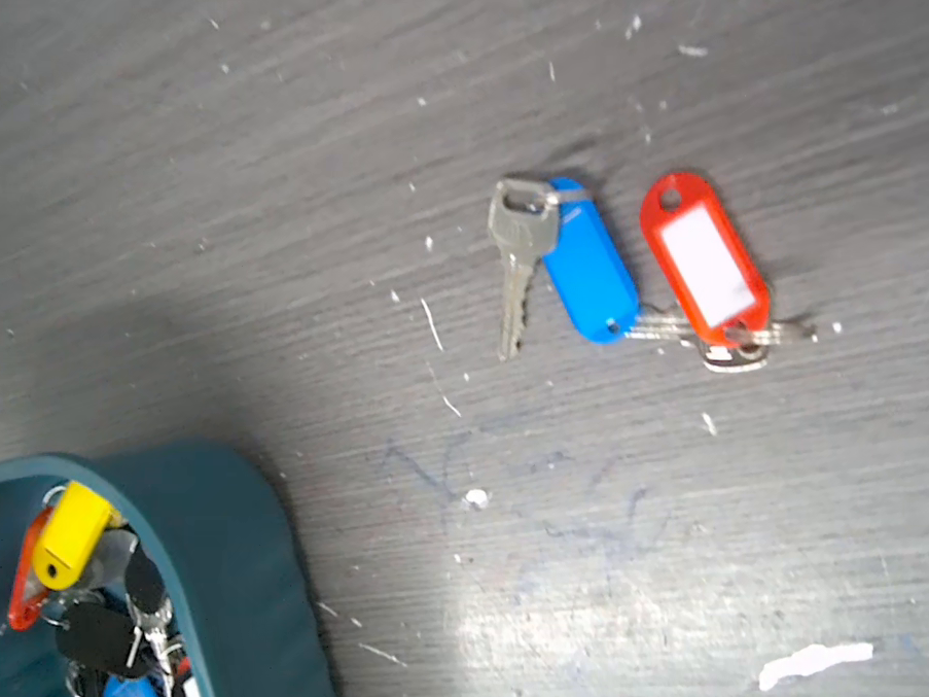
object width the red-tagged key seen at [683, 221]	0.021 m
the red-tagged key seen at [683, 221] end-to-end length	0.046 m
camera range to the blue-tagged key seen at [587, 269]	0.205 m
the red-tagged key seen at [683, 221] distance from lens	0.195 m
